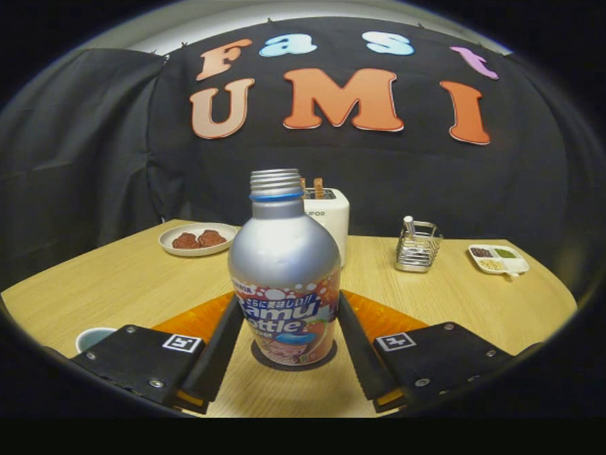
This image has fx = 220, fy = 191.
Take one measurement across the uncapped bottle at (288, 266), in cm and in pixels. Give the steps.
Physical size ≈ 6.2 cm
Edge pixels: (228, 260), (341, 273)
Size in pixels = sqrt((341 - 228)^2 + (273 - 260)^2) = 114 px
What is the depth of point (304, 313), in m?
0.112
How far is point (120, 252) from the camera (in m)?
0.498
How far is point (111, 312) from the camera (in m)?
0.264
